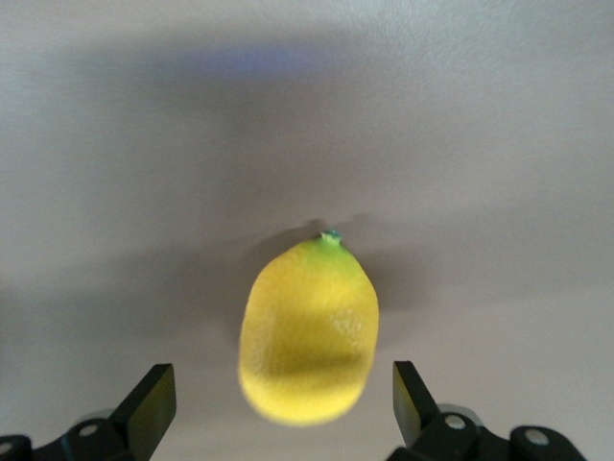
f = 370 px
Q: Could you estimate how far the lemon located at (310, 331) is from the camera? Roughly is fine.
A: 147 mm
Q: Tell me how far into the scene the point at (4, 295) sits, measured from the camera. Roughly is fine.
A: 216 mm
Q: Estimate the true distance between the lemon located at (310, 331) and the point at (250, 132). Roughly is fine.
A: 91 mm
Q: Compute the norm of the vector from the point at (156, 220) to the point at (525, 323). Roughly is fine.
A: 211 mm
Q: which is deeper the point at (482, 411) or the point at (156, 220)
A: the point at (482, 411)
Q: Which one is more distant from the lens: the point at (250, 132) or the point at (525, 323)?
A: the point at (525, 323)
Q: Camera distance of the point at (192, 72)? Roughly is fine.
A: 157 mm
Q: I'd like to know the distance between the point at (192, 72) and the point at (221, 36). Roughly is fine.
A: 19 mm
